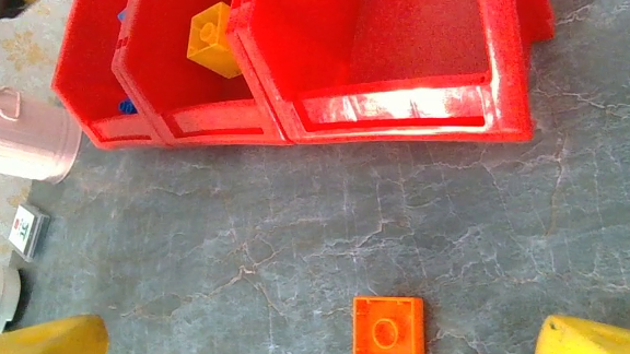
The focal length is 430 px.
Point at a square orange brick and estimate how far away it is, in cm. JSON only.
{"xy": [388, 334], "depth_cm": 19.5}
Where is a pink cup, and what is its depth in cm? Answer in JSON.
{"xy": [16, 136], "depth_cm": 44.2}
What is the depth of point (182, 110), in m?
0.279
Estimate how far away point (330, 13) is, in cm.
23.8
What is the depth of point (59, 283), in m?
0.442
